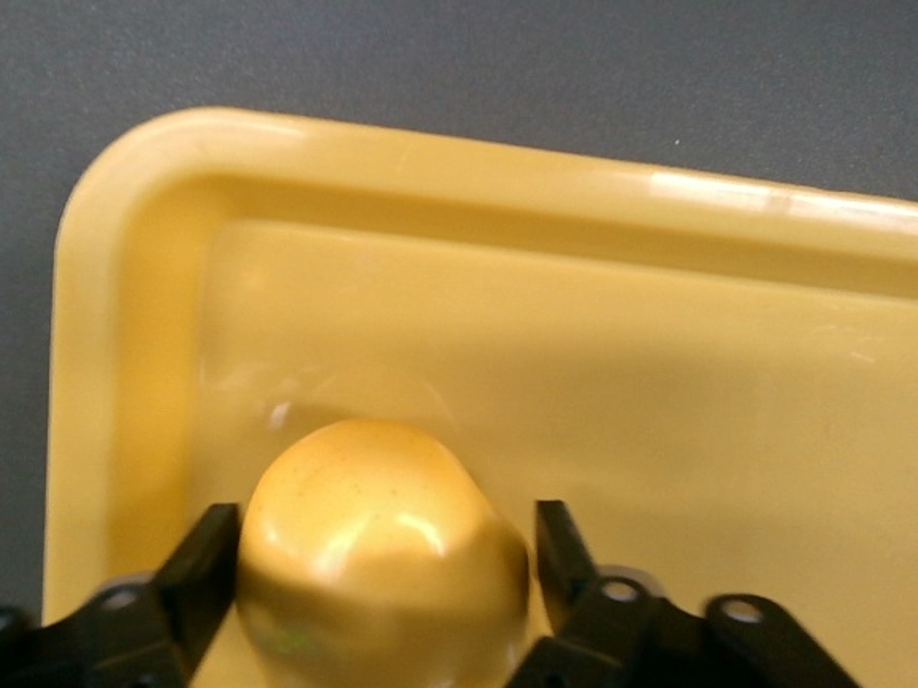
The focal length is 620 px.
- Is the tray @ (685, 355) positioned less than 7 in from the arm's fingertips?
(a) Yes
(b) No
- a
